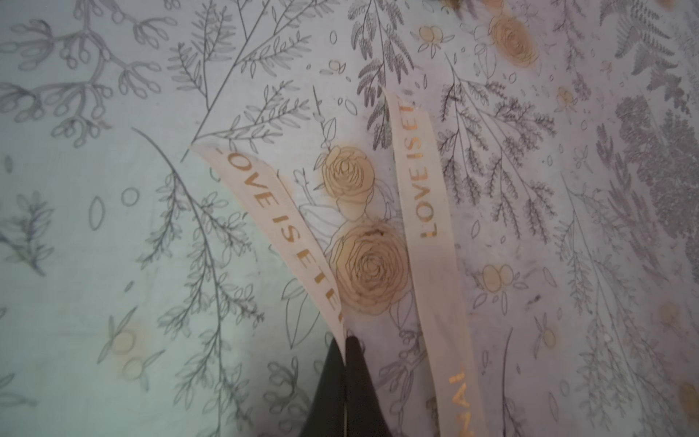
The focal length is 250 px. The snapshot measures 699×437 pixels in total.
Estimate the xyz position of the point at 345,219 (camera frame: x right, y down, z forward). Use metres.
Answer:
(0.000, 0.003, 0.112)

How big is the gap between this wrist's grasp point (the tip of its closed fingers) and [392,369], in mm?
25

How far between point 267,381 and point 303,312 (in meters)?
0.025

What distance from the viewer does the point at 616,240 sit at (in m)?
0.155

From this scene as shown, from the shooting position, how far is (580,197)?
0.156 metres

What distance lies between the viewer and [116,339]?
0.270 ft

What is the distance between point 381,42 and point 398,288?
12.7cm

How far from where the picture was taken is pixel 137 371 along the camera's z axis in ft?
0.268

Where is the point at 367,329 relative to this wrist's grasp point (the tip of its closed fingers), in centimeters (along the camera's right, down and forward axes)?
(1.0, -0.4, 1.0)

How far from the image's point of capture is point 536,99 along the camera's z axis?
165 mm

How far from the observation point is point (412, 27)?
15.0 cm

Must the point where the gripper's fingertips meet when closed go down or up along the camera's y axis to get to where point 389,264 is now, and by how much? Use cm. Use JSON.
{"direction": "up", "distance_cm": 2.8}

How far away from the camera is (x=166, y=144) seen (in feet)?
0.326

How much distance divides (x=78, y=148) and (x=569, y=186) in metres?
0.250

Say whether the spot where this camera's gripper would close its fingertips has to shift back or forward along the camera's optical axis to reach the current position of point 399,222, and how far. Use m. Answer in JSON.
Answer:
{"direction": "forward", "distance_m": 0.024}

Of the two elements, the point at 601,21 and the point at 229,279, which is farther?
the point at 601,21

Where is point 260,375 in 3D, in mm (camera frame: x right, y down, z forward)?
(-31, 56, 90)

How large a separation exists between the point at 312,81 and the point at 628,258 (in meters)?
0.217

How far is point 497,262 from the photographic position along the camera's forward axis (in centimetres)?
12.8

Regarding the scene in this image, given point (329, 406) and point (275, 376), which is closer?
point (329, 406)

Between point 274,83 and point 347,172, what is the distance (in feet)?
0.175

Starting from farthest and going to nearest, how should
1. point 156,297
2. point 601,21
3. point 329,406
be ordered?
point 601,21 → point 156,297 → point 329,406

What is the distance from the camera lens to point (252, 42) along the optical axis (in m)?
0.119

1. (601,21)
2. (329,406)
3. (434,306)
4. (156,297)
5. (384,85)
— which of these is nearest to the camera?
(329,406)

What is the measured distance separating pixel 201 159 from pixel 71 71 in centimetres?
5.8

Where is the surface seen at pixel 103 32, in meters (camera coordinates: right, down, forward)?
(-0.101, -0.071, 0.103)
